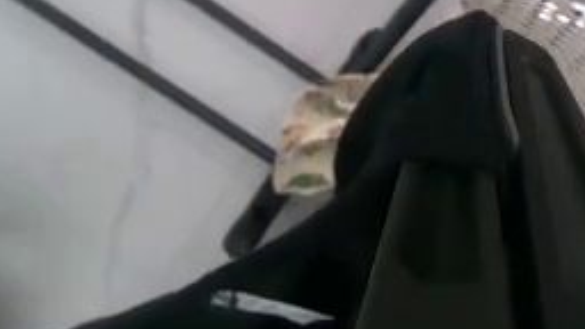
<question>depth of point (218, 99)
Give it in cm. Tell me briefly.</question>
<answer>The camera sees point (218, 99) at a depth of 104.5 centimetres.</answer>
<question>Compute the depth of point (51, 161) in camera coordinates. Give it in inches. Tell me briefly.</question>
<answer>Point (51, 161) has a depth from the camera of 37.6 inches.</answer>
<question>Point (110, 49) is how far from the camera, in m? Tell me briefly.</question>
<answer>From where the picture was taken, point (110, 49) is about 1.019 metres away.</answer>
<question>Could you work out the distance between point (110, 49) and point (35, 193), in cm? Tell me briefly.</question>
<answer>The segment joining point (110, 49) and point (35, 193) has a length of 21.1 centimetres.</answer>
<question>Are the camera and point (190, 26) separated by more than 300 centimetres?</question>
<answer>No</answer>
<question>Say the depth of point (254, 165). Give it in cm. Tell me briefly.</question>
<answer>From the lens, point (254, 165) is about 102.8 centimetres away.</answer>
